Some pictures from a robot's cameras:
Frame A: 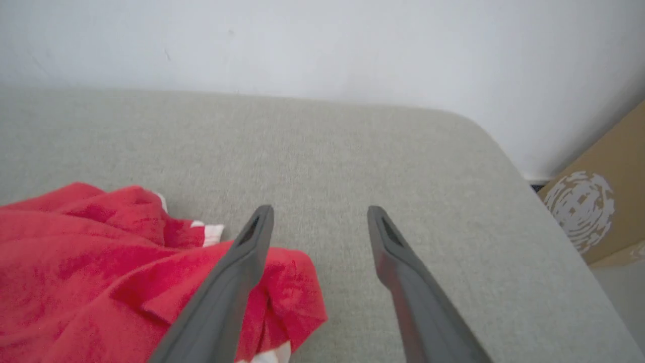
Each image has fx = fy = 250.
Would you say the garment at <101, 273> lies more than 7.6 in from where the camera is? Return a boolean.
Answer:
false
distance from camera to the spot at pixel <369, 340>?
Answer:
6.8 in
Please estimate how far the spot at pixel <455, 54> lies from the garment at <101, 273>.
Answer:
23.3 in
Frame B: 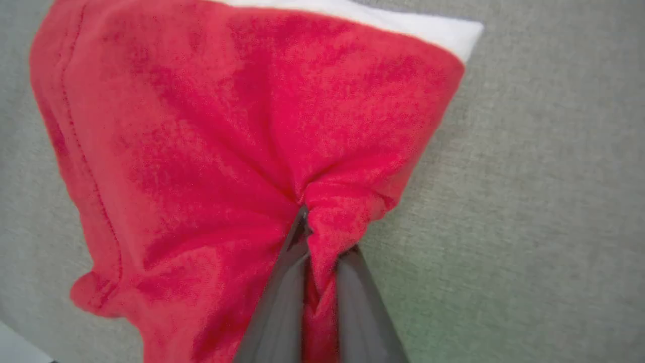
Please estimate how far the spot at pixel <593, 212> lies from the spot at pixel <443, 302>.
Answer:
2.9 in
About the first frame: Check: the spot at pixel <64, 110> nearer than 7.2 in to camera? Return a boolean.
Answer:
false
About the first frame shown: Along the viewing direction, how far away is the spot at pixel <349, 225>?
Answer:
9.1 in
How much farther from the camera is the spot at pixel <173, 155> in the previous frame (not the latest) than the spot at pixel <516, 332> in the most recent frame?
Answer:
6.5 in
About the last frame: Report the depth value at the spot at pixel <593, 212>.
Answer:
3.9 in
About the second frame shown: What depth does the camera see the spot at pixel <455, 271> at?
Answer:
4.0 in
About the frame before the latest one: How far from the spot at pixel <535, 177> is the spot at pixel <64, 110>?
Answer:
43.6 in
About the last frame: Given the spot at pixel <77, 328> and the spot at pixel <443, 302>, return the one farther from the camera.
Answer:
the spot at pixel <77, 328>
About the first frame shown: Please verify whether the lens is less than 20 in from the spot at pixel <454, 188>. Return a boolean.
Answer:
true
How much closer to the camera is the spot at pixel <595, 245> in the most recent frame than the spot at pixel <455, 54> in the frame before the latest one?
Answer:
14.9 in
